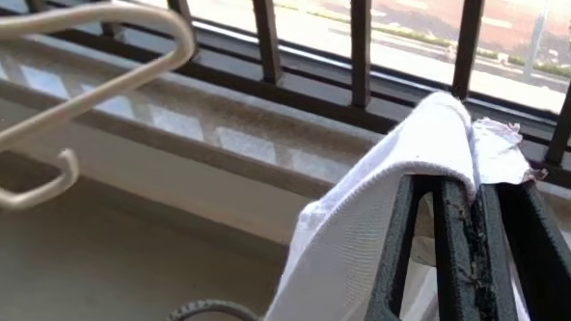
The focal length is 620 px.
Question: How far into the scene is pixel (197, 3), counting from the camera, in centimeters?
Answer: around 89.3 cm

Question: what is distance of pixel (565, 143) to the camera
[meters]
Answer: around 0.673 m

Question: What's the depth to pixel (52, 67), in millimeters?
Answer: around 980 mm

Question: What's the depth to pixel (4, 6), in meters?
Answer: around 0.978 m

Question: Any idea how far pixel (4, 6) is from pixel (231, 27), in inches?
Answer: around 13.3 in

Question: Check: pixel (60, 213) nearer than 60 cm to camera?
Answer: no

